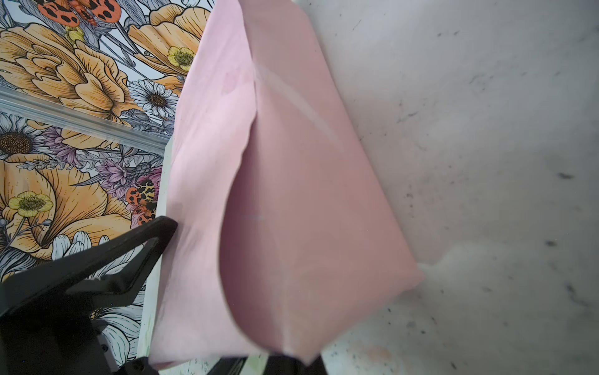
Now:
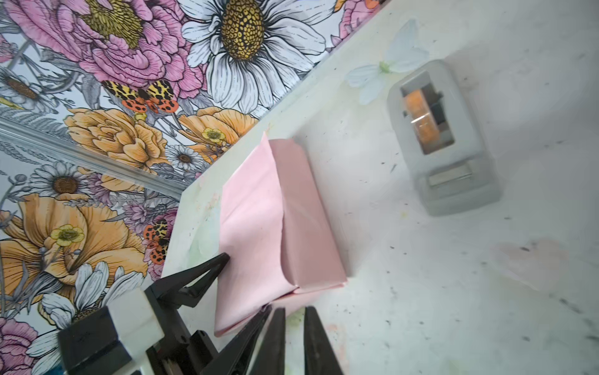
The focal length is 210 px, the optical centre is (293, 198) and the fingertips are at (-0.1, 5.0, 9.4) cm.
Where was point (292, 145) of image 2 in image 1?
[286, 2]
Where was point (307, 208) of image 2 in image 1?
[310, 102]
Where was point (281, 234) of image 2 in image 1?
[240, 162]
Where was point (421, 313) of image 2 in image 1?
out of view
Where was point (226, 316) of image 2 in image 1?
[167, 337]
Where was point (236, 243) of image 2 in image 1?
[185, 198]
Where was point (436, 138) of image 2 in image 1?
out of view
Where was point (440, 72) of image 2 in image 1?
out of view
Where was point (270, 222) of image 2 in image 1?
[230, 142]
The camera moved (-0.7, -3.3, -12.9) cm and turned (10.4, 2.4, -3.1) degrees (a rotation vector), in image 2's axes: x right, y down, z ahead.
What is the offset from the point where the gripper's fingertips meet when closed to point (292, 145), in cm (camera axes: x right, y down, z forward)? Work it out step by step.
In image 1: (286, 2)
Lens distortion: small
Corrected for the turn = (286, 2) rotated by (-10.4, -2.4, 3.1) degrees = (287, 63)
Parallax in y = 63 − 145 = -82 px
Pixels from centre = 63 − 198 = -135 px
Depth = (focal length × move down − pixels from centre × move ahead) ÷ parallax = (210 × (-3.3) − (-135) × (-12.9)) ÷ (-82) = (-693 − 1741.5) ÷ (-82) = -2434.5 ÷ (-82) = 29.7 cm
Right of the camera ≈ -0.2 cm
Down from the camera ≈ -7.0 cm
From the fingertips = (right, down, depth) − fingertips = (-0.2, -7.0, 29.7) − (-0.1, 5.0, 9.4) = (-0.1, -12.0, 20.3) cm
Would closing now pinch that exact spot? no
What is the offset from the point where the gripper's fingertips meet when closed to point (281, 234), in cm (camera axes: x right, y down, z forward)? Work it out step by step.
In image 1: (240, 162)
Lens distortion: small
Corrected for the turn = (240, 162) rotated by (-10.4, -2.4, 3.1) degrees = (232, 197)
Parallax in x = 232 − 281 = -49 px
Pixels from centre = 232 − 293 = -61 px
Depth = (focal length × move right − pixels from centre × move ahead) ÷ parallax = (210 × (-0.7) − (-61) × (-12.9)) ÷ (-49) = (-147 − 786.9) ÷ (-49) = -933.9 ÷ (-49) = 19.1 cm
Right of the camera ≈ -1.2 cm
Down from the camera ≈ 3.0 cm
From the fingertips = (right, down, depth) − fingertips = (-1.2, 3.0, 19.1) − (-0.1, 5.0, 9.4) = (-1.1, -2.0, 9.7) cm
Would closing now pinch that exact spot? no
